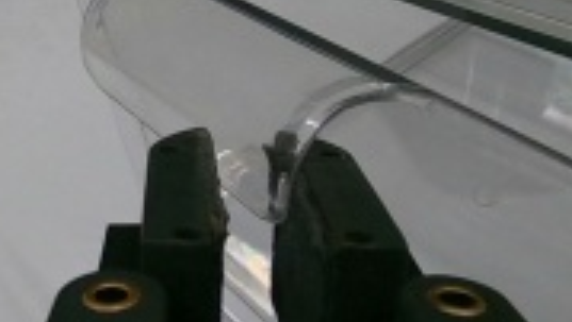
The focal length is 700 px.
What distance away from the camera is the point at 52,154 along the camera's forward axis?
0.264 metres

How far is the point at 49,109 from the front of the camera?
28.7cm

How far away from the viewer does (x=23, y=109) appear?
289mm

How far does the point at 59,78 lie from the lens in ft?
1.004

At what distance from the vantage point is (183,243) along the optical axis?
7.7 centimetres

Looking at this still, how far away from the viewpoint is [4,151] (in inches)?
10.55
